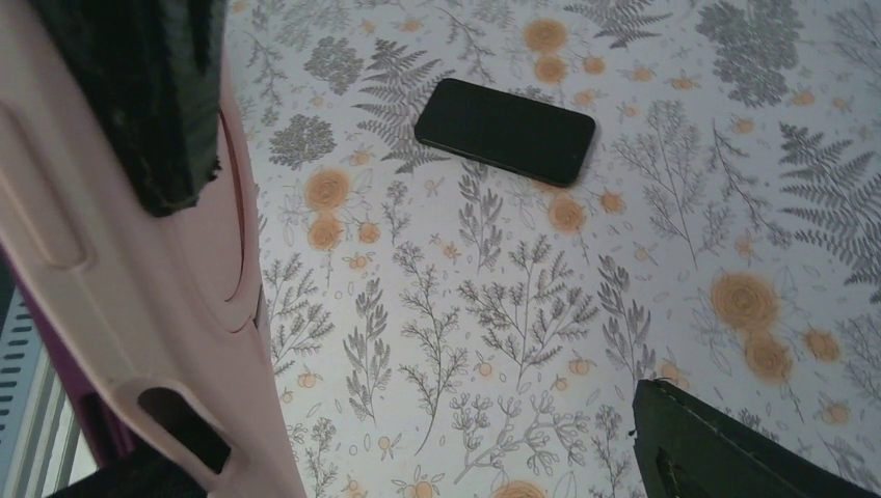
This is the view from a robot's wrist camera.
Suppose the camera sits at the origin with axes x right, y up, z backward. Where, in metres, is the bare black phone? (0.055, 0.106, -0.384)
